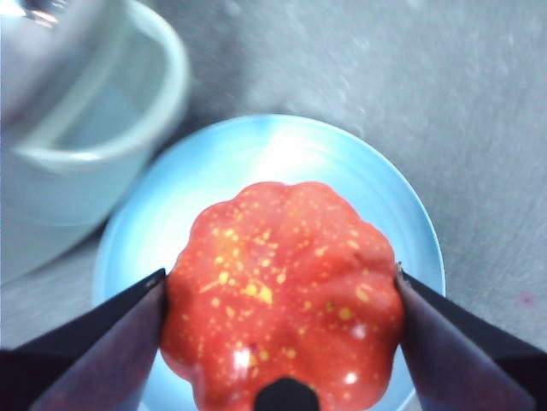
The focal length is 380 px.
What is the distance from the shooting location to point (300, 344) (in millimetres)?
99

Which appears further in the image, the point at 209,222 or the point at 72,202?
the point at 72,202

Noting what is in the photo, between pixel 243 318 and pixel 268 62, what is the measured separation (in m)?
0.229

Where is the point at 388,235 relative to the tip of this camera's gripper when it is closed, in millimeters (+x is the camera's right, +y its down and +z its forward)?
(73, -5, 126)

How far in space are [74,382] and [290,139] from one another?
20.3cm

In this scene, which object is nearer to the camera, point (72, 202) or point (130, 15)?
point (130, 15)

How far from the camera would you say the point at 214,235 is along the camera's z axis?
11.9 centimetres

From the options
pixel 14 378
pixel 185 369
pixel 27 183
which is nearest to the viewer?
pixel 14 378

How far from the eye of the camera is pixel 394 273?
12.5 centimetres

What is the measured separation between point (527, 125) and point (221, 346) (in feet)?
0.982

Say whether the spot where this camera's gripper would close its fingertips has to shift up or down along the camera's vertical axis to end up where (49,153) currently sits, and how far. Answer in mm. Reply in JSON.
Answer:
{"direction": "up", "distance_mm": 44}

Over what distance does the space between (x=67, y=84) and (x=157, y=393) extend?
17.6cm

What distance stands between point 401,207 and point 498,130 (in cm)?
11.0

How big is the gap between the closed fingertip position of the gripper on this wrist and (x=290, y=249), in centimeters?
2.5

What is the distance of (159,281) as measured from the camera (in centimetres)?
12.3

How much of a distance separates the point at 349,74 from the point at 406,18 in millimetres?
71

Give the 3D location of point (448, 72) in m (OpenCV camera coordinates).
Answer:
(0.130, -0.102, 0.300)

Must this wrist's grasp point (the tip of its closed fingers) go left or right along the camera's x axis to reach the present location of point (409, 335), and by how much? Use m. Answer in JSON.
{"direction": "right", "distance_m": 0.037}

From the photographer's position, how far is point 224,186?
0.259 metres

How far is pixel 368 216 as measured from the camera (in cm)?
26.3

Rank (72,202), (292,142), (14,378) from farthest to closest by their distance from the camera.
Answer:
(292,142) → (72,202) → (14,378)

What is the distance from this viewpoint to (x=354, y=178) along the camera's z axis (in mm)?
263

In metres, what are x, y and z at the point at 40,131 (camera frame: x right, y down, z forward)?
(-0.084, -0.026, 0.136)

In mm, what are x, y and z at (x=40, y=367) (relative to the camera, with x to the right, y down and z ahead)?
(-47, 32, 76)

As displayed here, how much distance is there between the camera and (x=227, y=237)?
0.117 metres

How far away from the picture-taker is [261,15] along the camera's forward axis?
295 mm

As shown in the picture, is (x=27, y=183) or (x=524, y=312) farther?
(x=524, y=312)
